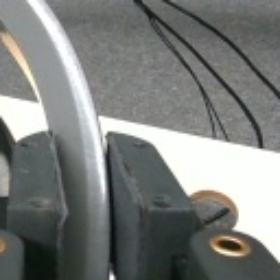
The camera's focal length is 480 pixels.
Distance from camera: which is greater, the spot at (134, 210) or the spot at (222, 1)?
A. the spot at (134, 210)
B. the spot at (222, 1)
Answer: B. the spot at (222, 1)
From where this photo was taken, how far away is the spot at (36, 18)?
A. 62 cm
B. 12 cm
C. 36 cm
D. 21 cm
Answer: B. 12 cm
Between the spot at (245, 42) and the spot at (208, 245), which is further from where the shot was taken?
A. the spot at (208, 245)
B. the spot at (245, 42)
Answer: B. the spot at (245, 42)
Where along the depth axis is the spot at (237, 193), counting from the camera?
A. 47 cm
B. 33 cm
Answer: A. 47 cm
